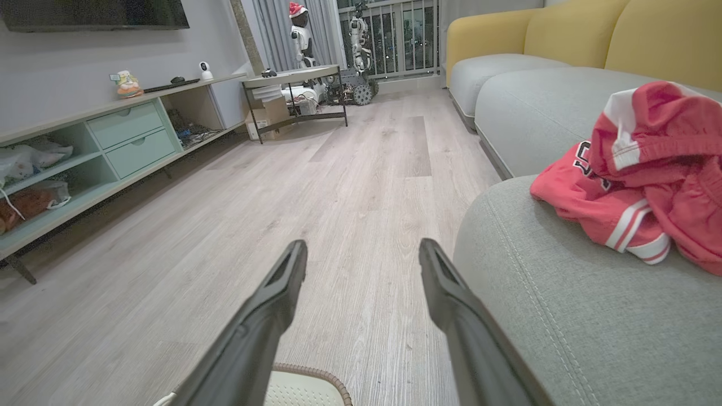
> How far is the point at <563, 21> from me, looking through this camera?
The point at <563, 21> sits about 1.717 m away.
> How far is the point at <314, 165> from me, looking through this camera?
The point at <314, 165> sits about 1.707 m away.
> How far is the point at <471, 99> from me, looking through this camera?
The point at <471, 99> sits about 1.718 m away.
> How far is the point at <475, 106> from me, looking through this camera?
The point at <475, 106> sits about 1.705 m away.
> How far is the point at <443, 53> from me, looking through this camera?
The point at <443, 53> sits about 3.440 m away.
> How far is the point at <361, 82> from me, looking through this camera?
The point at <361, 82> sits about 3.176 m away.
